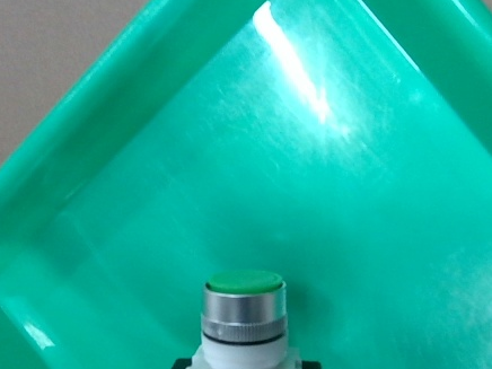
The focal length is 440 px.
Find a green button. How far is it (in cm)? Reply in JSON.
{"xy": [237, 282], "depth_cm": 13.8}
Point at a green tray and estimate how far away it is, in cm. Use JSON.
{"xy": [336, 128], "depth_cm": 16.7}
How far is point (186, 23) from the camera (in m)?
0.157
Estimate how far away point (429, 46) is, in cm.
14.9
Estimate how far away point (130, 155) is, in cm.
18.6
